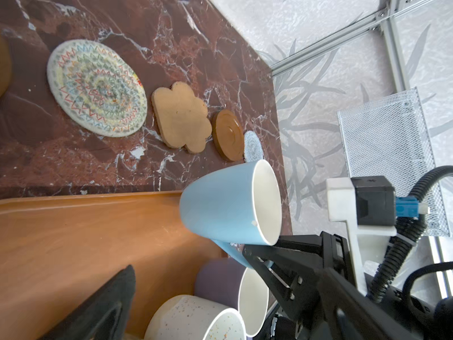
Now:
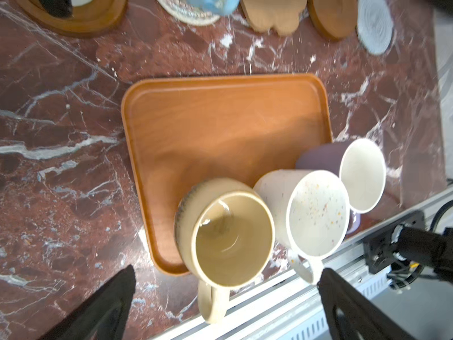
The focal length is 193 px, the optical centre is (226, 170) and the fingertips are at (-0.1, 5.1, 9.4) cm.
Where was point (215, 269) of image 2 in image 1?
out of view
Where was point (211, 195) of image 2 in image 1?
out of view
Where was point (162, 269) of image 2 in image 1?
out of view
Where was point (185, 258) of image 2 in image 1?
out of view
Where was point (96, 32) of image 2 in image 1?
out of view
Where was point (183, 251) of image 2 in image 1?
out of view
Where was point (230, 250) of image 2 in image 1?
out of view
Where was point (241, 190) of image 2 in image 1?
out of view
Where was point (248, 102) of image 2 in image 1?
[154, 216]
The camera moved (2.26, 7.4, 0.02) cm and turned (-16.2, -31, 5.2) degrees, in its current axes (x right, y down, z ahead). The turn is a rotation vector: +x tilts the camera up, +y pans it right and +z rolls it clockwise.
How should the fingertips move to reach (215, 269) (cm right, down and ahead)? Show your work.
Same point in image 1: out of view, so can't triangulate
Estimated depth ≈ 19.0 cm
Right of the camera ≈ -1.0 cm
Down from the camera ≈ 9.2 cm
From the fingertips = (right, down, depth) - fingertips = (-1.0, 9.2, 19.0) - (-0.1, 5.1, 9.4) = (-0.9, 4.1, 9.6) cm
Would closing now pinch that exact spot? no
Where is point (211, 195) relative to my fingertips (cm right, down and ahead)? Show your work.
Same point in image 1: out of view, so can't triangulate
Estimated depth ≈ 17.4 cm
Right of the camera ≈ -1.3 cm
Down from the camera ≈ 2.1 cm
From the fingertips = (right, down, depth) - fingertips = (-1.3, 2.1, 17.4) - (-0.1, 5.1, 9.4) = (-1.2, -3.0, 8.0) cm
Would closing now pinch that exact spot? no
